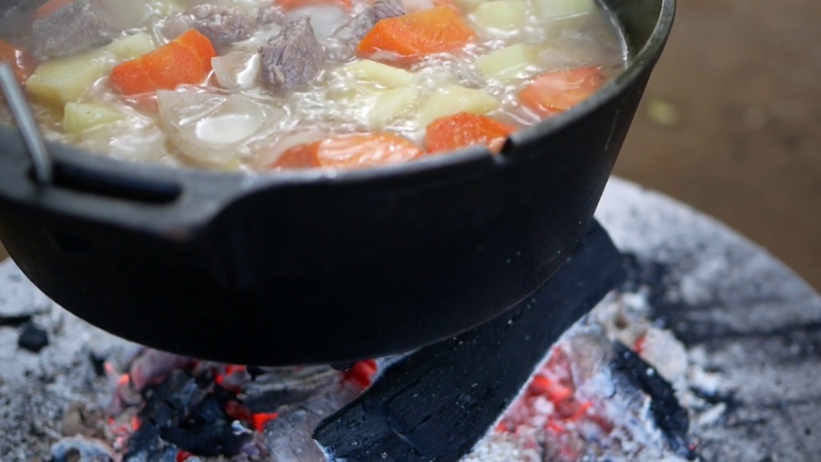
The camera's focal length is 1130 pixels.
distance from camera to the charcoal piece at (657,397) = 49.4cm
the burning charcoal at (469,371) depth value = 45.2cm
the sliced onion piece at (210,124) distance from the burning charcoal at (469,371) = 14.4cm
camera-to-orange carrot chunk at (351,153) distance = 36.9cm
